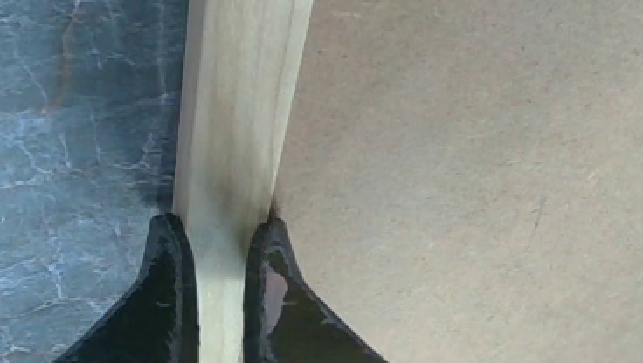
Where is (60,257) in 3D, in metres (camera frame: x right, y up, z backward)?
(-0.055, -0.016, -0.154)

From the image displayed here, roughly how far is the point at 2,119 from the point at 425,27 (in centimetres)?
7.4

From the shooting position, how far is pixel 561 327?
0.21m

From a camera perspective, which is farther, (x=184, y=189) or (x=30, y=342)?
(x=30, y=342)

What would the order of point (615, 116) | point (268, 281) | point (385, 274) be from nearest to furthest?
1. point (268, 281)
2. point (615, 116)
3. point (385, 274)

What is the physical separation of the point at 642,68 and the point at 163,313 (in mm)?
102

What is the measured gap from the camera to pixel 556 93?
5.76 inches

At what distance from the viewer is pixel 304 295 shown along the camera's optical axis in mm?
102

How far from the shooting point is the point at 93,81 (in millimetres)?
124

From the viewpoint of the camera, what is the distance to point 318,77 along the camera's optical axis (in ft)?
0.43

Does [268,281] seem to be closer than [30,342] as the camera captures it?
Yes

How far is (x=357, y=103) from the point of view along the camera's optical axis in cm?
13.8

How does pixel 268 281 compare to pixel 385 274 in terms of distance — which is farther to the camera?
pixel 385 274

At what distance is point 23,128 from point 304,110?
5.0 centimetres

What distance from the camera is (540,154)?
0.520 ft

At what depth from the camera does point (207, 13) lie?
11.3cm

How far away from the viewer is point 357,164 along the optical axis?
150 millimetres

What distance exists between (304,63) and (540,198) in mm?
68

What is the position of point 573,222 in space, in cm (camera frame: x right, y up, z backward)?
(5.6, -0.9, -17.8)

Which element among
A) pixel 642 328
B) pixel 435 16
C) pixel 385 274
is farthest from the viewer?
pixel 642 328

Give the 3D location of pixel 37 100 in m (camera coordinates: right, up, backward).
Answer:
(-0.049, 0.014, -0.124)

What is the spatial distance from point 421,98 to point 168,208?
0.05 metres
